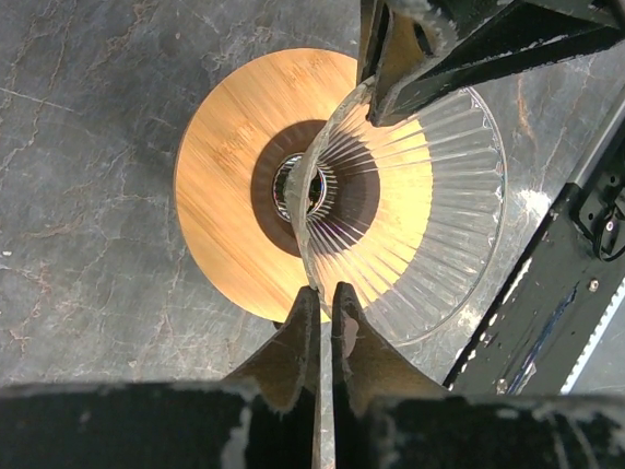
Along the viewing direction, how far away is the spot at pixel (69, 102)?
(1) 15.3 centimeters (2) 25.2 centimeters
(2)
Can you estimate how far the spot at pixel (267, 178) is from the spot at pixel (69, 102)?
(1) 19.0 centimeters (2) 13.1 centimeters
(2)
How far apart are the spot at pixel (107, 11) and the spot at pixel (492, 276) in real space, point to point?
(1) 9.1 centimeters (2) 31.7 centimeters (3) 17.0 centimeters (4) 4.9 centimeters
(2)
Identify the one closer to the camera: the spot at pixel (588, 31) or the spot at pixel (387, 131).
(1) the spot at pixel (387, 131) (2) the spot at pixel (588, 31)
(2)
Depth of the spot at pixel (492, 276) minus depth of the spot at pixel (267, 178)?
(1) 74.6 centimeters (2) 152.7 centimeters (3) 36.5 centimeters (4) 17.8 centimeters
(4)
